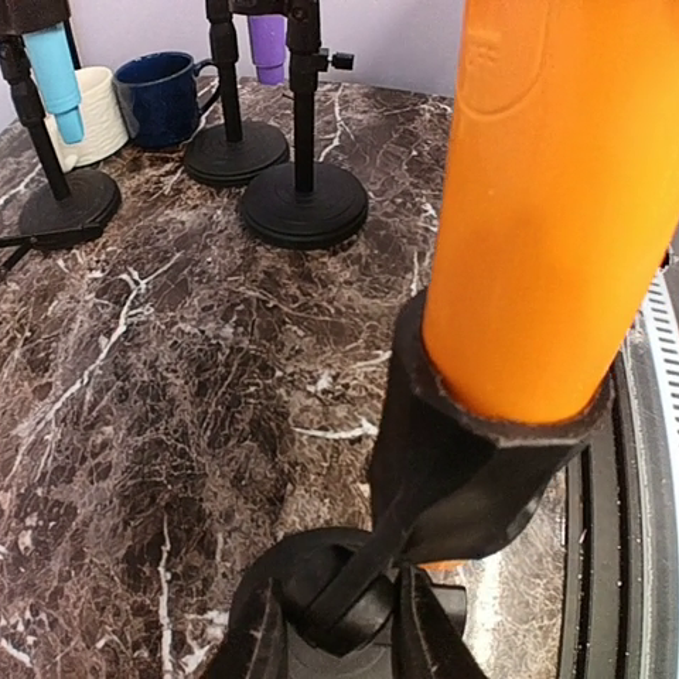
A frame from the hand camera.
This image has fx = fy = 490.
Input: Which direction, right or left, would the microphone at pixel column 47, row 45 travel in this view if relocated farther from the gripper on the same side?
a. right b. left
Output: b. left
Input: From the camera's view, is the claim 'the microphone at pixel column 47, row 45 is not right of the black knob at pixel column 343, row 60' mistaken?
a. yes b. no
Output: b. no
